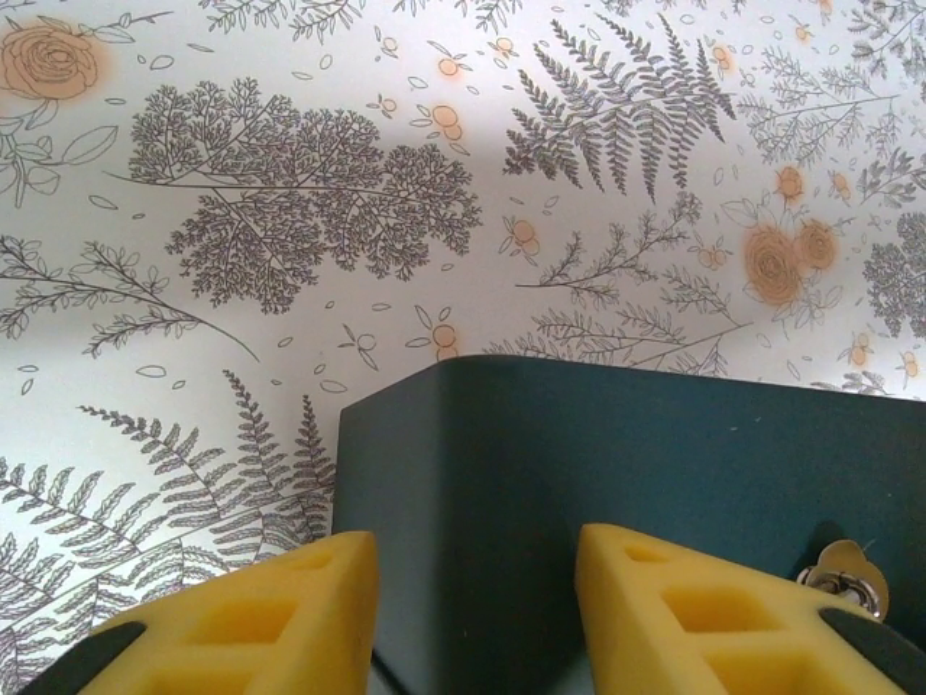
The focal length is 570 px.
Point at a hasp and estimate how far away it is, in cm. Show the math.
Position in the image: (847, 572)
Opposite edges: (818, 558), (888, 592)
Apparent size = sqrt((888 - 818)**2 + (592 - 558)**2) = 78 px
Real size ~ 1.6 cm
Depth = focal length * real size / apparent size = 570 * 1.6 / 78 = 11.7 cm
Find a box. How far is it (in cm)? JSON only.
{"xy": [651, 449], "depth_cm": 10.4}
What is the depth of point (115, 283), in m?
0.186
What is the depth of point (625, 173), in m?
0.278
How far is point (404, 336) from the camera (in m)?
0.221
